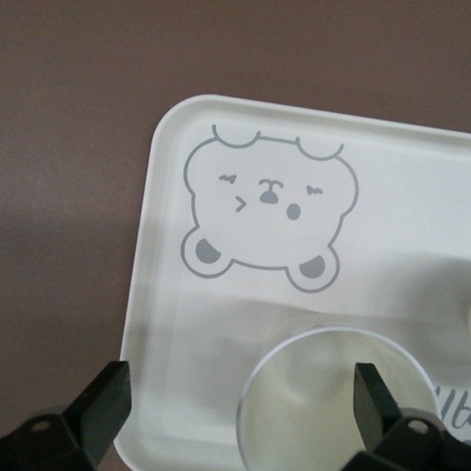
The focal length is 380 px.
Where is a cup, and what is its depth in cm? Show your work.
Position in the image: (296, 426)
Endpoints: (238, 446), (405, 351)
Size in the image = sqrt((405 - 238)^2 + (446 - 351)^2) = 192 px
Real size: about 9.5 cm
Depth = focal length * real size / size in the image = 380 * 9.5 / 192 = 18.8 cm
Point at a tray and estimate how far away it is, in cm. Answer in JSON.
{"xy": [292, 220], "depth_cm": 22.3}
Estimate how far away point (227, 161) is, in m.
0.223
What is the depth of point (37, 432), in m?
0.103
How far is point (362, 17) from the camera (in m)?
0.229
